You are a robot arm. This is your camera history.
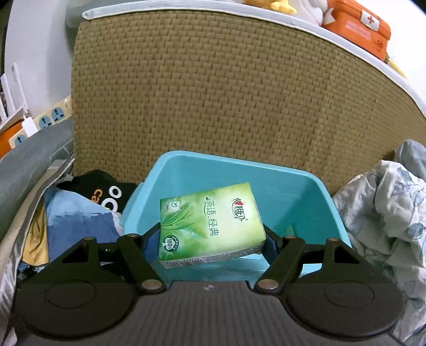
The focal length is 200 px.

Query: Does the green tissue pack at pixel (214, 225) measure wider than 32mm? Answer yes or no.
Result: yes
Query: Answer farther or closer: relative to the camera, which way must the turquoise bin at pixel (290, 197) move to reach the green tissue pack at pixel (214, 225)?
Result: closer
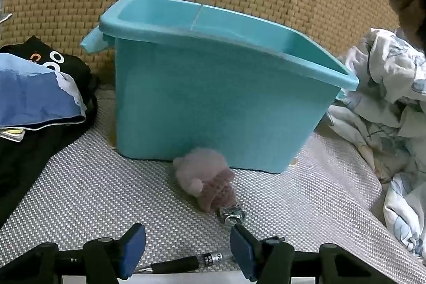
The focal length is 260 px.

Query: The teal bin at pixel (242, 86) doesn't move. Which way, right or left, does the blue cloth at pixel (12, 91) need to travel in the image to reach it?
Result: right
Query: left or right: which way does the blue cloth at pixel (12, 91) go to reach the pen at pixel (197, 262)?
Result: right
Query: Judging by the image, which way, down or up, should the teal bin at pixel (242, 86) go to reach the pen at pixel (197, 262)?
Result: down
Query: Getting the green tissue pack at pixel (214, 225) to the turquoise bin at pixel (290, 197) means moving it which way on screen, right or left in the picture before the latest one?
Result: right
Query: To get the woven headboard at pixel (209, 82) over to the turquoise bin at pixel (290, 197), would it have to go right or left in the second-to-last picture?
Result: right
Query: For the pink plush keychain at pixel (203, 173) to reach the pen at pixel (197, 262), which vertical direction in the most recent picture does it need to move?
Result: down
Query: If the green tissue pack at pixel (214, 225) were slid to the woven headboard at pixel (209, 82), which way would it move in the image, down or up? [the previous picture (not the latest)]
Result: up
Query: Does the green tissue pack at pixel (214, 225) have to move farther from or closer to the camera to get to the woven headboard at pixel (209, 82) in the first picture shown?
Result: farther
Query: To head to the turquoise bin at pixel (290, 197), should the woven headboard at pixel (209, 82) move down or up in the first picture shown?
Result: down
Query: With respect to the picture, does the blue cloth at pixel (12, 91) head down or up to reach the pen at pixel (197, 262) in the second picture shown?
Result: down
